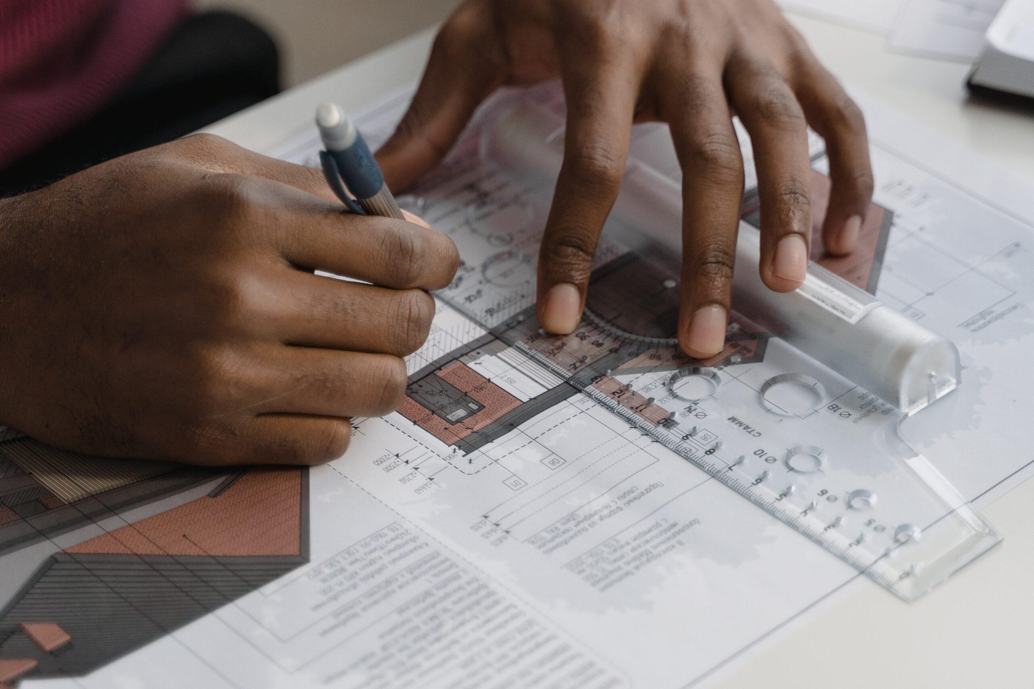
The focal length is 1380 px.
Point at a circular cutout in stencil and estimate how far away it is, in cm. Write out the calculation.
Location: (792, 394)
Endpoints: (760, 394), (825, 394)
Span in pixels = 825 - 760 = 65 px
True span ≈ 1.9 cm
Distance from the camera = focal length × true span / span in pixels = 1380 × 1.9 / 65 = 40.3 cm
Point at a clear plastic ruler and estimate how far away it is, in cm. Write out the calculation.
Location: (722, 394)
Endpoints: (360, 121), (970, 560)
Span in pixels = √((970 - 360)² + (560 - 121)²) = 752 px
True span ≈ 21.8 cm
Distance from the camera = focal length × true span / span in pixels = 1380 × 21.8 / 752 = 40.0 cm
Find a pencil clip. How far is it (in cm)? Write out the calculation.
Location: (337, 182)
Endpoints: (320, 152), (357, 214)
Span in pixels = √((357 - 320)² + (214 - 152)²) = 72 px
True span ≈ 1.9 cm
Distance from the camera = focal length × true span / span in pixels = 1380 × 1.9 / 72 = 36.4 cm
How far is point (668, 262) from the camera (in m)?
0.45
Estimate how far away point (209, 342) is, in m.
0.37
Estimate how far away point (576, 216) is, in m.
0.42
